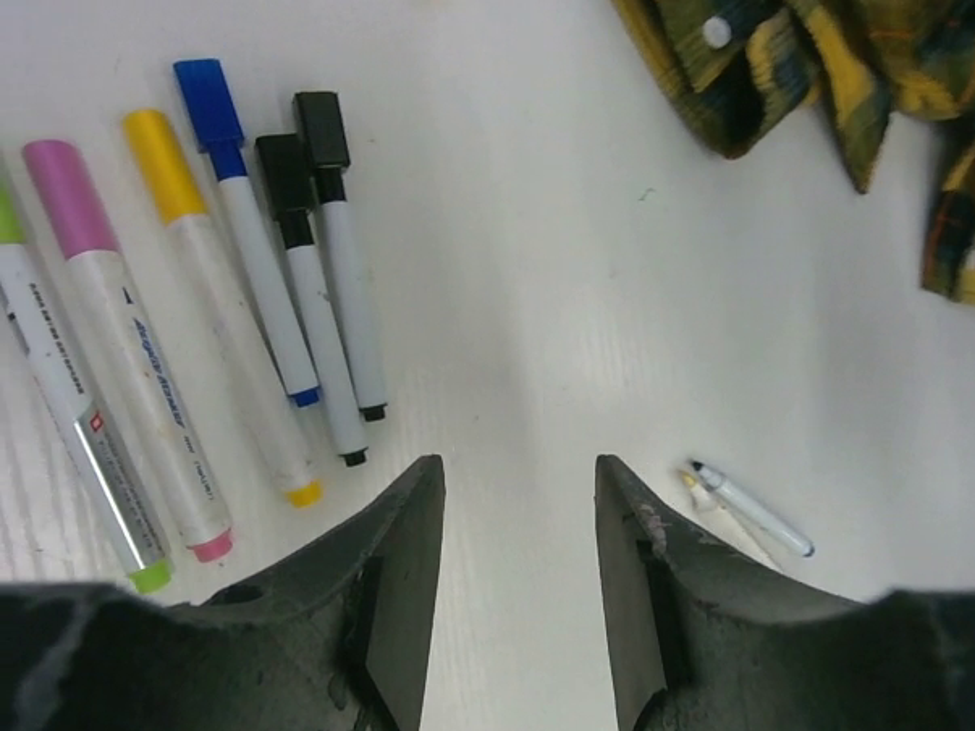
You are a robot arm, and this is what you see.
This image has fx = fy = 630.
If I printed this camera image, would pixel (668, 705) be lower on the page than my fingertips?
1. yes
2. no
1.
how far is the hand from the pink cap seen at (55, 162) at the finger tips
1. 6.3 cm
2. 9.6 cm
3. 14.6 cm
3.
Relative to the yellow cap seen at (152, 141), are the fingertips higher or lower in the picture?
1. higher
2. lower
2.
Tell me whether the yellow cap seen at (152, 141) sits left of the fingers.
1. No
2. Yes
2.
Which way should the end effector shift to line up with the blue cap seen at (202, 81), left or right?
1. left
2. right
1.
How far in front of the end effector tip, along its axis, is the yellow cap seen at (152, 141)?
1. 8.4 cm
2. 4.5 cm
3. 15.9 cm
1.
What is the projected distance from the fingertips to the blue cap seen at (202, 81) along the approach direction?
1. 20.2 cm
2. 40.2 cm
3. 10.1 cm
3.
